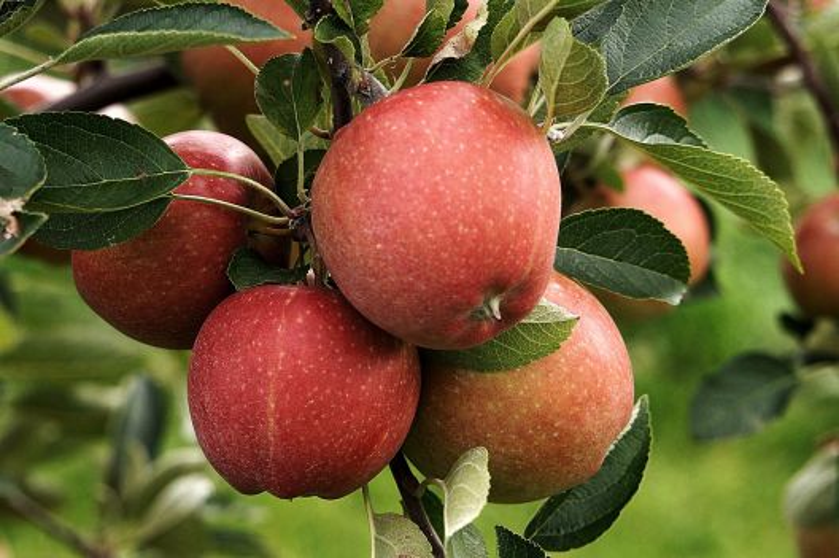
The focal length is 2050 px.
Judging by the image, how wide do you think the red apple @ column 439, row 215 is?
Maybe 0.074 m.
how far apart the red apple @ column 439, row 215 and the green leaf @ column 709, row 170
Around 0.105 m.
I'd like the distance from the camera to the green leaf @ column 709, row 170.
The depth is 0.636 m.
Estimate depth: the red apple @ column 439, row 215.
Roughly 0.576 m.
